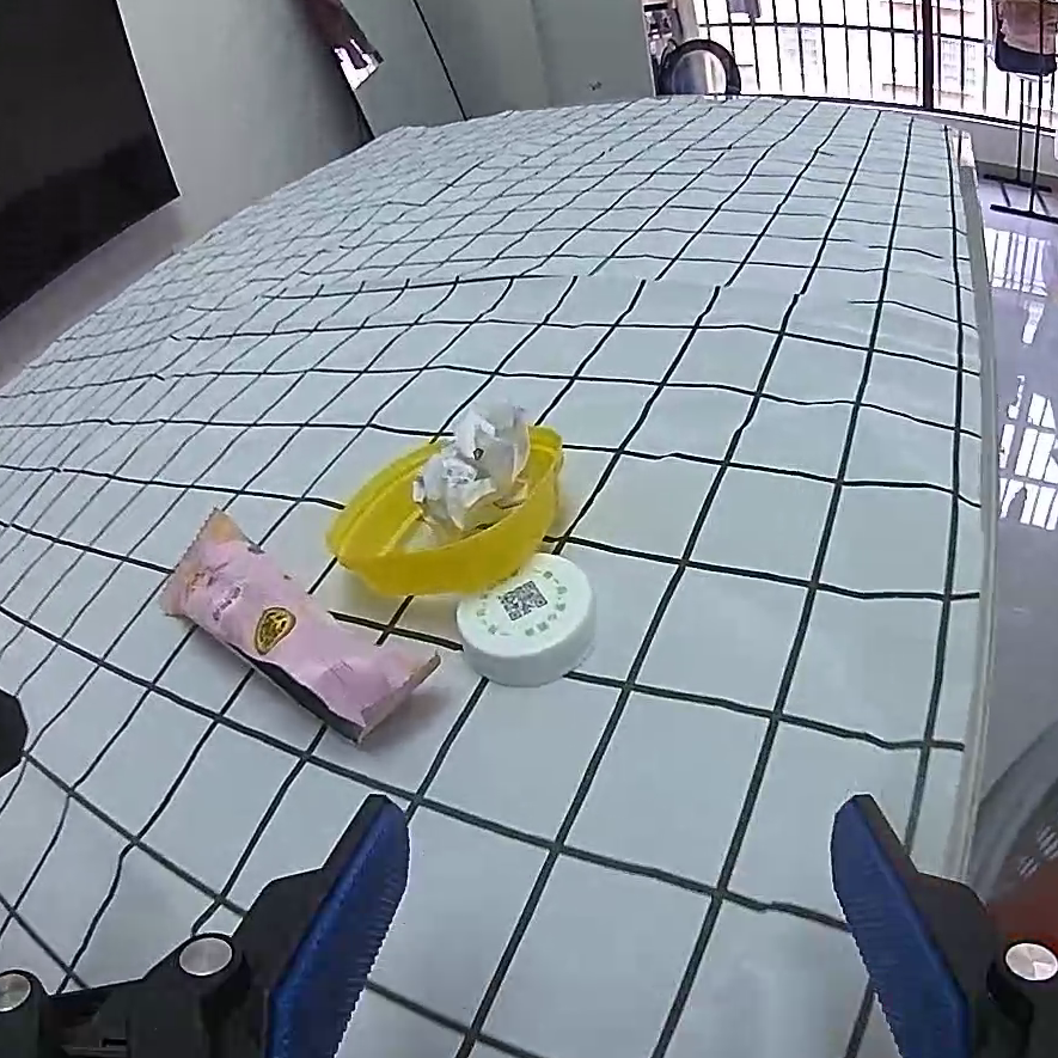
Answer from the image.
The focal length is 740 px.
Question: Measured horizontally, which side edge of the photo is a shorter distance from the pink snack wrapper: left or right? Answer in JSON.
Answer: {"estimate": "left"}

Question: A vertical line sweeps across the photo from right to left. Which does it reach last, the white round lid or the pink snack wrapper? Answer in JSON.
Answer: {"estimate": "the pink snack wrapper"}

